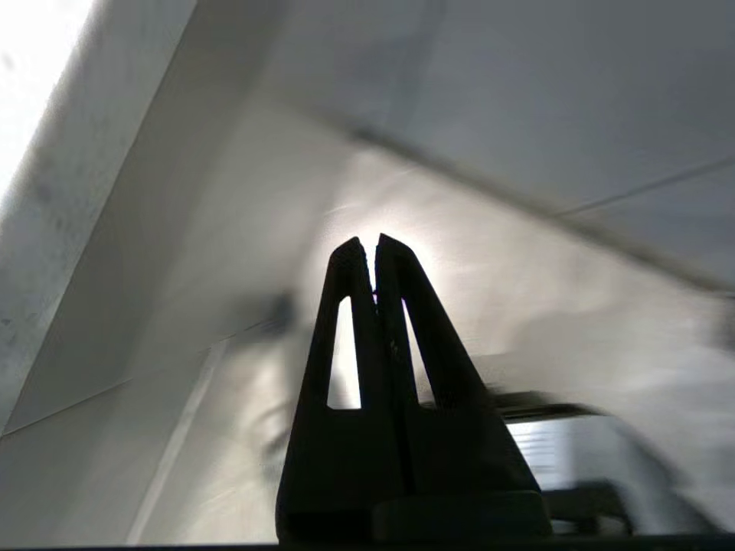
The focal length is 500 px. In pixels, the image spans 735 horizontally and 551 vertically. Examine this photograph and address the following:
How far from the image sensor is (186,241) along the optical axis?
0.939 feet

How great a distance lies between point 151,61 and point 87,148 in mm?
34

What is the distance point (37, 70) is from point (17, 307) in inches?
2.63

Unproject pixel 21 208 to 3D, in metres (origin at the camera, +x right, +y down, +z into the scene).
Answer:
(-0.090, -0.017, 0.122)

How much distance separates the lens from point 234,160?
304mm

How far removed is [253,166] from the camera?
0.332 meters

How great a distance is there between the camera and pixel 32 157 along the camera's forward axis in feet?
0.386

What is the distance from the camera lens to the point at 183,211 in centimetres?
27.0

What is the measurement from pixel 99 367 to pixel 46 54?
17.8cm

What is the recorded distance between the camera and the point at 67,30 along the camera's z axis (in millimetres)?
116

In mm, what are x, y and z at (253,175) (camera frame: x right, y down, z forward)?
(-80, -69, 338)

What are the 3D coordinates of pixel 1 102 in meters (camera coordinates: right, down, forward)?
(-0.090, -0.043, 0.116)

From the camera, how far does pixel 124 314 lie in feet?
0.827

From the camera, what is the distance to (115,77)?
0.446 feet

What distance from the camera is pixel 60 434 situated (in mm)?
239
